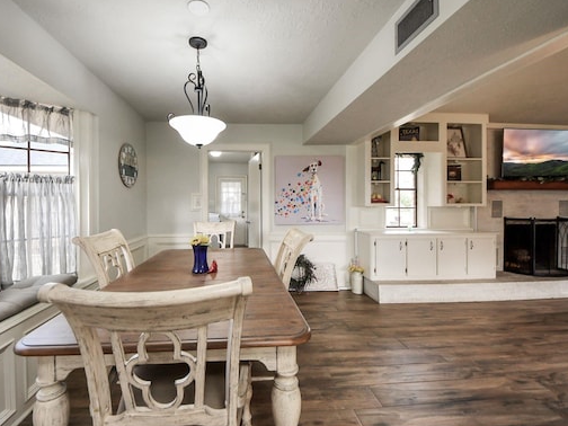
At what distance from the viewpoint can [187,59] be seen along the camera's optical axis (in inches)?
79.9

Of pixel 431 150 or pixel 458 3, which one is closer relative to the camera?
pixel 458 3

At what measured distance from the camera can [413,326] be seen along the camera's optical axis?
9.57ft

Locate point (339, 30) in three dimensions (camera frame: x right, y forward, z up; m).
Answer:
(0.35, 1.81, 1.18)

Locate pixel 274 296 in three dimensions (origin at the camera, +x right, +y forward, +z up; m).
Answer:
(-0.06, 1.32, -0.40)

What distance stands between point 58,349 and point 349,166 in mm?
3866

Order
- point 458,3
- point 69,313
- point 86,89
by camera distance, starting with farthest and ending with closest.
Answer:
point 86,89 > point 458,3 > point 69,313

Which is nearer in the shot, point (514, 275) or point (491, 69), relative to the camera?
point (491, 69)

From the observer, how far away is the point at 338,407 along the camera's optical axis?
1719 mm

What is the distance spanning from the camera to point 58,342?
2.68 feet

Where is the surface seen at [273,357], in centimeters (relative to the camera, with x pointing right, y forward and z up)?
(-5, 97, -51)

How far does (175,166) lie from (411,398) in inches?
139

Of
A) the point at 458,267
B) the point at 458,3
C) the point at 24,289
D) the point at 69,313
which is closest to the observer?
the point at 69,313

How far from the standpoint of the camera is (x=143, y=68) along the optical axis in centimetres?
215

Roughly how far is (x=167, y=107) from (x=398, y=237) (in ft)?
10.7

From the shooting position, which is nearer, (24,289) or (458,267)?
(24,289)

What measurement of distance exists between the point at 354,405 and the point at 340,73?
2.47m

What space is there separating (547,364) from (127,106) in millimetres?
4513

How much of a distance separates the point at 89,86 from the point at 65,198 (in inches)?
38.4

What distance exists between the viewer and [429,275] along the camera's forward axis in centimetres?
377

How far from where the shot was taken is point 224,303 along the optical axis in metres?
0.64

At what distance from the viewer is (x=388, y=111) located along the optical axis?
8.40 ft

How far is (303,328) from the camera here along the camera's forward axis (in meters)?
1.00
